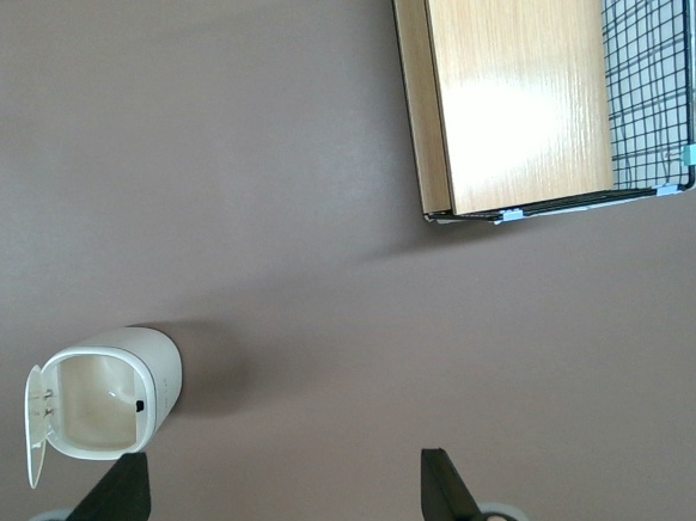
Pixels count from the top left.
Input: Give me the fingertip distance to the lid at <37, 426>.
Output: Something like 17.2 in.
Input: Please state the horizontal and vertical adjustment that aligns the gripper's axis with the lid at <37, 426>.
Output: It's 11.2 in to the left and 5.2 in down.
